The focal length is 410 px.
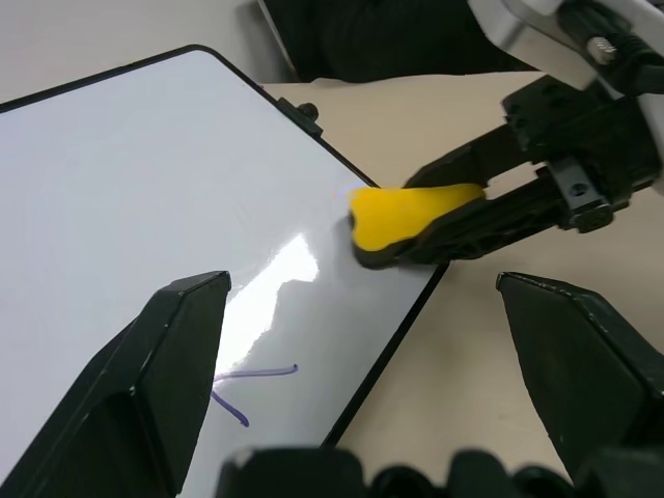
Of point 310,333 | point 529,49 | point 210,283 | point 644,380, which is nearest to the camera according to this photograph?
point 644,380

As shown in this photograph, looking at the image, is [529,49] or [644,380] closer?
[644,380]

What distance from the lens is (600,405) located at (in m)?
0.066

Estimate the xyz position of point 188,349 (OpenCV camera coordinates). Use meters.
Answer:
(-0.026, 0.018, 0.074)

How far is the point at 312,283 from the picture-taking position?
0.192m

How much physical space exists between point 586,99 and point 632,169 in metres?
0.031

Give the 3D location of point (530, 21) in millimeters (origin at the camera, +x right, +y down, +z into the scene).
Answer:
(59, -68, 118)

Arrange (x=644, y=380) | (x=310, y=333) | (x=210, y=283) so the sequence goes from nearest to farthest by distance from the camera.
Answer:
1. (x=644, y=380)
2. (x=210, y=283)
3. (x=310, y=333)

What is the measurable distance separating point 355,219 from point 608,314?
13.9 cm

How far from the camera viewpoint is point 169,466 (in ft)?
0.218

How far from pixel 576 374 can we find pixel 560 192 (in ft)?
0.343

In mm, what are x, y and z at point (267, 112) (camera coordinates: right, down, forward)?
(-38, -83, 245)

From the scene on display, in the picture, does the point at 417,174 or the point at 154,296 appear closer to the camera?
the point at 154,296

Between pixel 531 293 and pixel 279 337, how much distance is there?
0.110 m

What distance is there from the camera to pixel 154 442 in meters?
0.063

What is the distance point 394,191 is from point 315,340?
82mm

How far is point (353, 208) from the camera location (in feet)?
0.661

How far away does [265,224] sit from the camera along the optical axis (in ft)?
0.661

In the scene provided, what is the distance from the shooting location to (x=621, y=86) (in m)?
0.115

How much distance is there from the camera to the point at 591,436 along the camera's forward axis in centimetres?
6.9

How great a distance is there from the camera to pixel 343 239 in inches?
8.31

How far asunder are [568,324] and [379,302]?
0.126 meters

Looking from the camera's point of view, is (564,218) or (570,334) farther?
(564,218)
